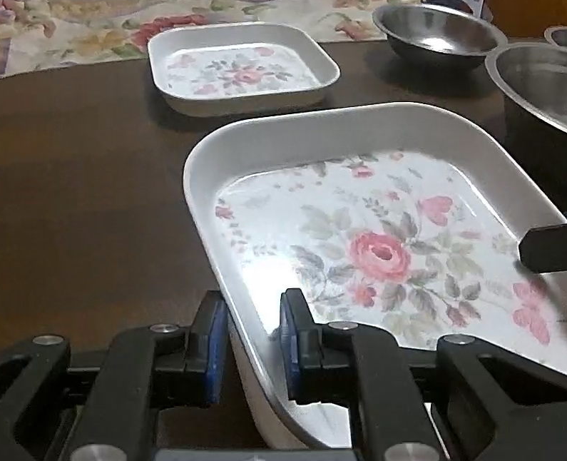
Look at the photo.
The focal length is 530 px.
Between pixel (199, 105) and pixel (20, 43), the one more in the foreground is pixel (199, 105).
The distance between the lens and pixel (41, 373) is 8.2 centimetres.
Going straight from pixel (431, 260) to pixel (20, 43) covers 119.0 centimetres.
The extra depth of pixel (426, 31) over pixel (467, 405) is 42.7 centimetres.
Pixel (431, 260) sits 20.7 centimetres from the camera.
As far as I can tell, pixel (386, 237) is 21.2 centimetres from the camera.
